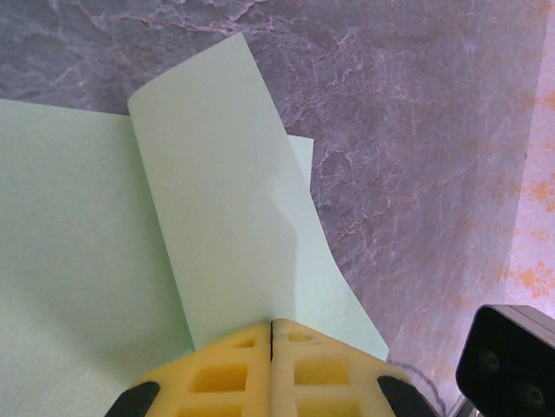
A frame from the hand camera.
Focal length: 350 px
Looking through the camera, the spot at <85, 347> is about 3 in away.
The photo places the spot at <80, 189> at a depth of 3 in.
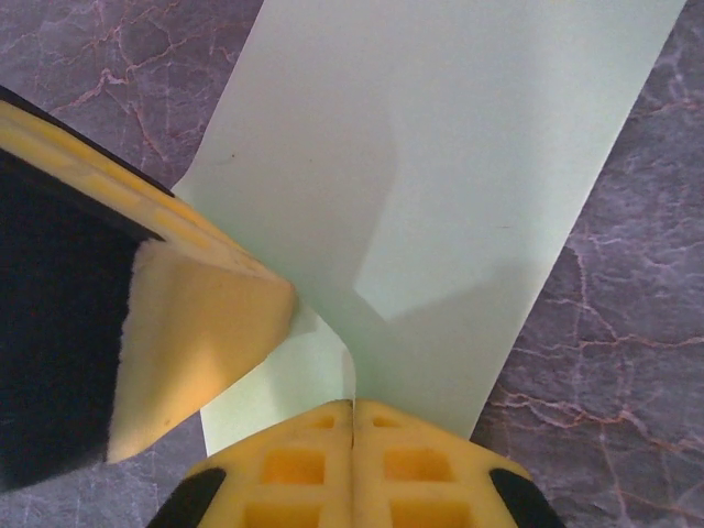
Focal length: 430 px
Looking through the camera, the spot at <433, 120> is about 4 in away.
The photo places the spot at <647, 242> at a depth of 3 in.
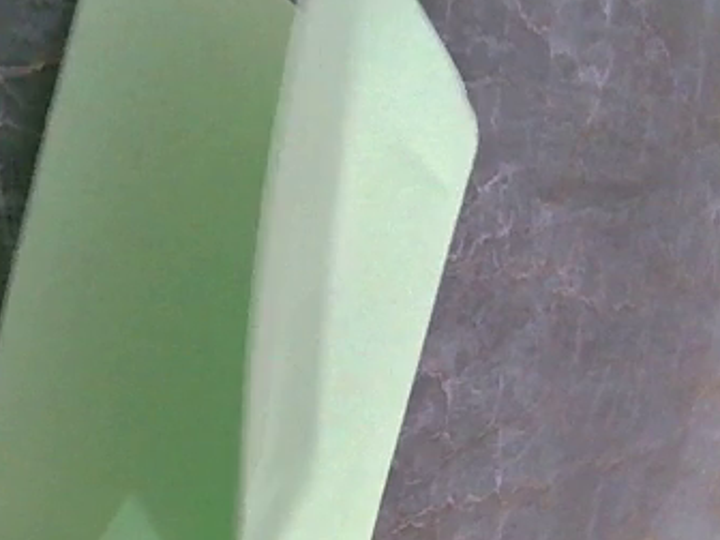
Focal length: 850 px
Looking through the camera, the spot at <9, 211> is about 4 in away.
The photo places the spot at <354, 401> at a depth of 6 in.
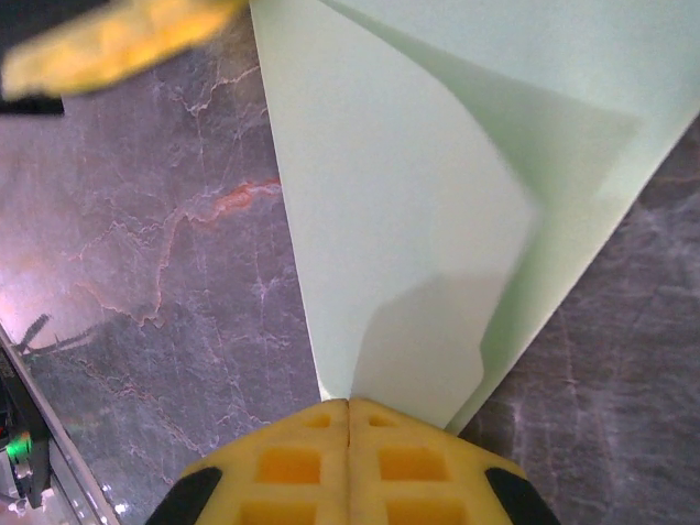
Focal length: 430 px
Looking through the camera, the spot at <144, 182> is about 6 in away.
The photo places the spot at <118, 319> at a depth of 7 in.
